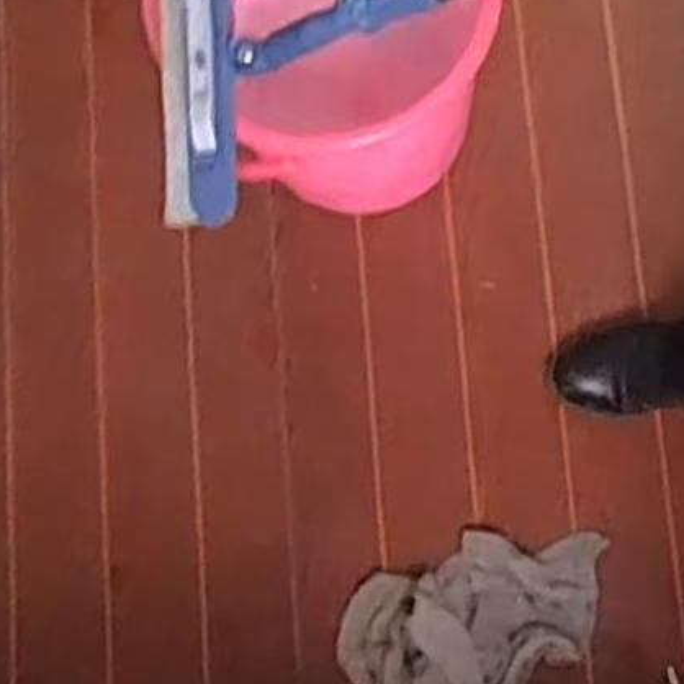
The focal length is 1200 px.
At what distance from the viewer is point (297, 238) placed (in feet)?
4.410

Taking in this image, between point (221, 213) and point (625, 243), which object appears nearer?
point (221, 213)

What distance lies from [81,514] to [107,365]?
0.174 m

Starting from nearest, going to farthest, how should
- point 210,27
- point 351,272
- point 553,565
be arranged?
point 210,27 < point 553,565 < point 351,272

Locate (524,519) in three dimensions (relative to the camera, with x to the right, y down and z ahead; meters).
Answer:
(0.192, 0.187, 1.244)

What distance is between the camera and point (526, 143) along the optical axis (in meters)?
1.312

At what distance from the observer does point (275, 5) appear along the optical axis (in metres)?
1.282

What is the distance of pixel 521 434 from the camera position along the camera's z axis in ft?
4.201

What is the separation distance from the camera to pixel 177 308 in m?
1.477

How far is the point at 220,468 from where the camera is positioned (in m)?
1.377

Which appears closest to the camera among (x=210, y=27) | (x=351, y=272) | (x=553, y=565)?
(x=210, y=27)

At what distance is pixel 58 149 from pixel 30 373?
25.7cm

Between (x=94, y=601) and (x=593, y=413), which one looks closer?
(x=593, y=413)

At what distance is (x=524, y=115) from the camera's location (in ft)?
4.288

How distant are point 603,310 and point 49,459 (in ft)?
2.125

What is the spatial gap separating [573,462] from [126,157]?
63.1 centimetres

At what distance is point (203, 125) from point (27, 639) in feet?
2.326

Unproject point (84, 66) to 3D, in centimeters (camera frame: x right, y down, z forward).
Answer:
(-29.0, -31.4, 141.4)

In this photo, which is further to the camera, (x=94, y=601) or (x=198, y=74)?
(x=94, y=601)

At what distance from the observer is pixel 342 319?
1372 mm

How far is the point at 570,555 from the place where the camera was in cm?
122.8

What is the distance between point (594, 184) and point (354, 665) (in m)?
0.579

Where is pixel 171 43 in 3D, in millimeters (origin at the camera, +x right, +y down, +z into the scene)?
(-129, -228, 943)
